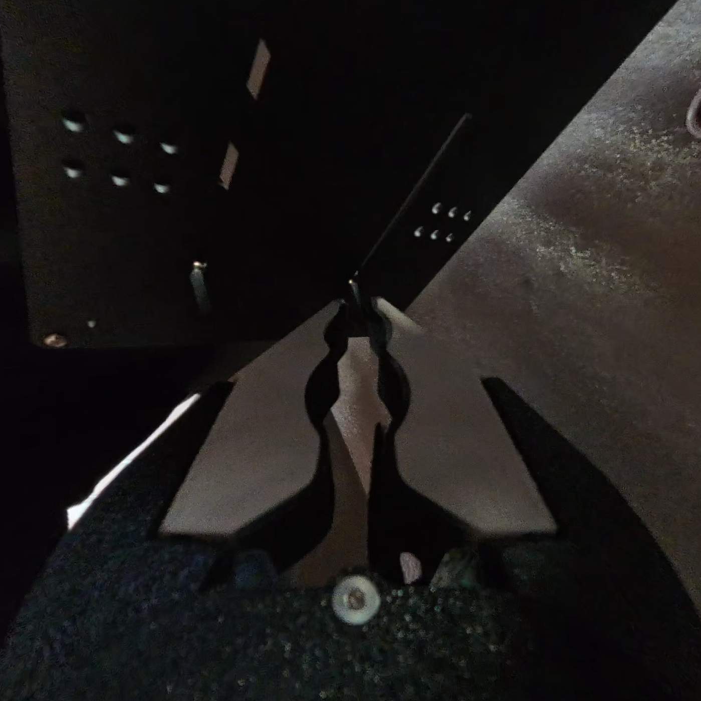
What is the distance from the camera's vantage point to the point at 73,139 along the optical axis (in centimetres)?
7.7

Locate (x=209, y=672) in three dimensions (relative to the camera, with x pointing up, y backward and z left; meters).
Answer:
(-0.036, -0.047, 0.016)

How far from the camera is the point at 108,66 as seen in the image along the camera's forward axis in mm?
69

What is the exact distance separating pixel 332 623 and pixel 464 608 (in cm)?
1.7

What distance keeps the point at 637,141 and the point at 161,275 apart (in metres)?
0.14

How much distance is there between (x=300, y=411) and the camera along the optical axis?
8.6 cm

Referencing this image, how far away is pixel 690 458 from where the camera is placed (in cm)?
8.8

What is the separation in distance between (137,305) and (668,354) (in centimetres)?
13.9

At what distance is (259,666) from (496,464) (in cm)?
4.8

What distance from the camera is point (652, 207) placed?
102 millimetres

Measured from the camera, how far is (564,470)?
0.07 m

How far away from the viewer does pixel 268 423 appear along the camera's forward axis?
3.30 inches

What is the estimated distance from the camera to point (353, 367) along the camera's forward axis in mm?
213

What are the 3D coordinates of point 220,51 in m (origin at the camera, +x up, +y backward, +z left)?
(0.054, -0.072, 0.023)

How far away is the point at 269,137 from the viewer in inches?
3.48

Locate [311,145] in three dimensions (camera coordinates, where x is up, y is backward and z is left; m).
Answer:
(0.048, -0.094, 0.009)
